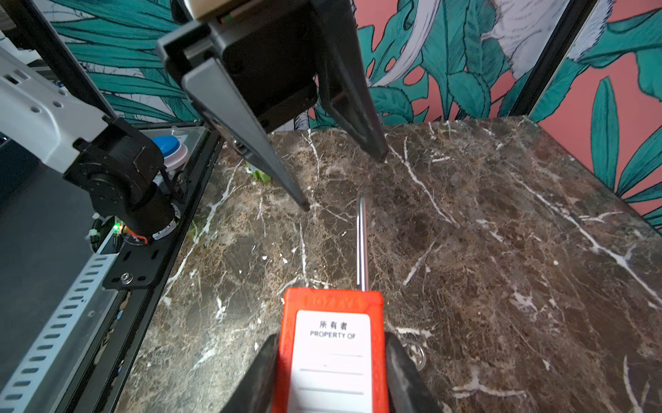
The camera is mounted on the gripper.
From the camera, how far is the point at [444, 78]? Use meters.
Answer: The point at [444, 78] sits about 0.542 m away.
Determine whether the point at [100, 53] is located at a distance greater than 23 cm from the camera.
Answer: yes
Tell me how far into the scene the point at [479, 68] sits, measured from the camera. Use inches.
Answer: Roughly 20.8 in from the viewpoint.
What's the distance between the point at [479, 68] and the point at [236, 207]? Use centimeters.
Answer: The distance is about 59.7 cm.
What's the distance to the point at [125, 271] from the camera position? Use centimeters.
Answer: Close to 32.2 cm.
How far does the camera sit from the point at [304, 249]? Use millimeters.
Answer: Close to 345 mm.
